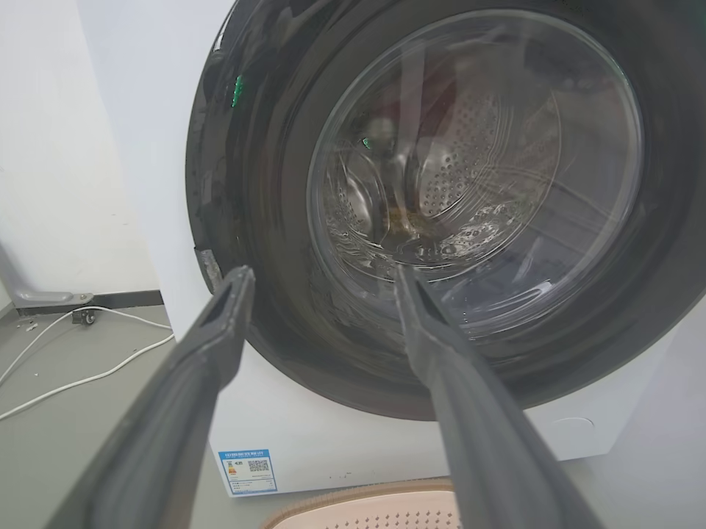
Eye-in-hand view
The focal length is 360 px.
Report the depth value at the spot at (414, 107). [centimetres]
32.3 centimetres
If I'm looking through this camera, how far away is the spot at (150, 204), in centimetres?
30.6 centimetres
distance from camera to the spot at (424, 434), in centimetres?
51.4 centimetres
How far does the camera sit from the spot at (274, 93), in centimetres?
26.0 centimetres
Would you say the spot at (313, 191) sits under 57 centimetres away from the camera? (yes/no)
Yes
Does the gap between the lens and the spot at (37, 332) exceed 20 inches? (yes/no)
Yes
